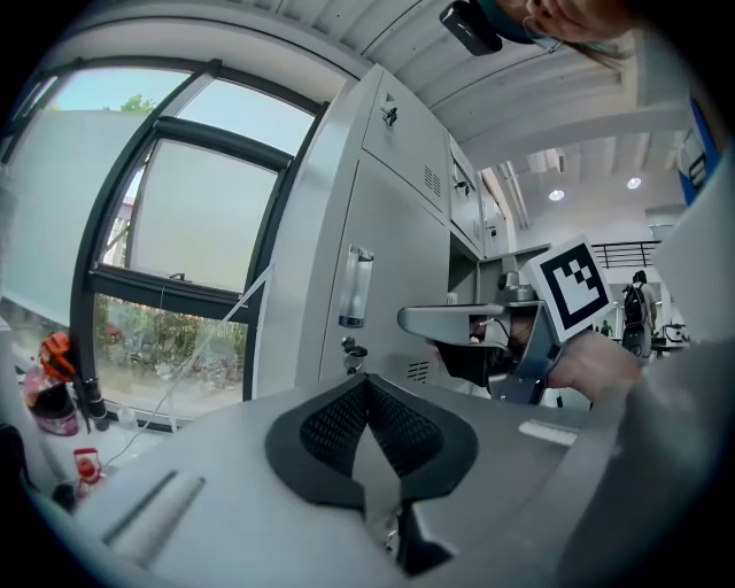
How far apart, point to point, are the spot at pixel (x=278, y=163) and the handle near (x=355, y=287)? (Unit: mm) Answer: 1042 mm
